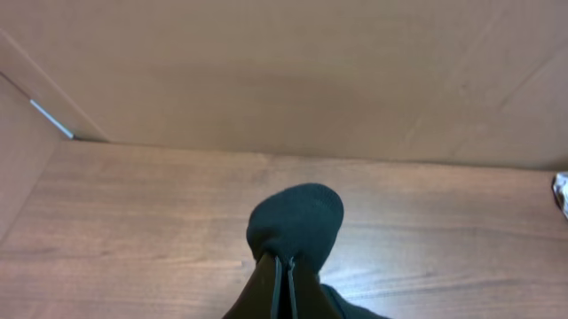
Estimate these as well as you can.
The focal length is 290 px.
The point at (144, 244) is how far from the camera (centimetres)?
Its depth is about 56.7 centimetres.
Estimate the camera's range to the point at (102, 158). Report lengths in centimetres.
67.1 centimetres from the camera.
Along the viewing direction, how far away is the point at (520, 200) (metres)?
It's roughly 0.651 metres from the lens.
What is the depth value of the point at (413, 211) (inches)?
24.7 inches or so.
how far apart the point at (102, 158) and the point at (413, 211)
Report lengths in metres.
About 0.719 metres apart.
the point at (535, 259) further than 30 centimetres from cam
Yes
